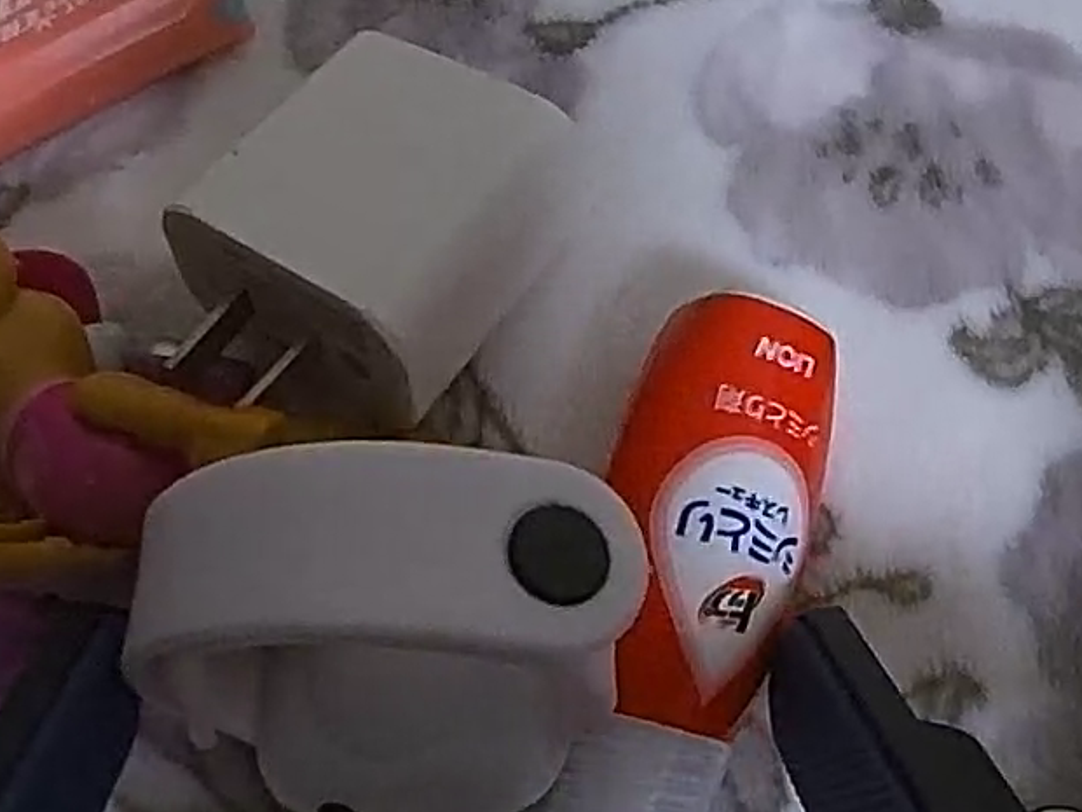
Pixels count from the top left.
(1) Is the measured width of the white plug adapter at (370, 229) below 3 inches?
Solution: Yes
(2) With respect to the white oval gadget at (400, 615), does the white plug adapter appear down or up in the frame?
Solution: Up
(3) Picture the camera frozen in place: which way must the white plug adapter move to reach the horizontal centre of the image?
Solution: Right
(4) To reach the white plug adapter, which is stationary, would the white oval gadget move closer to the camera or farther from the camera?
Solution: Farther
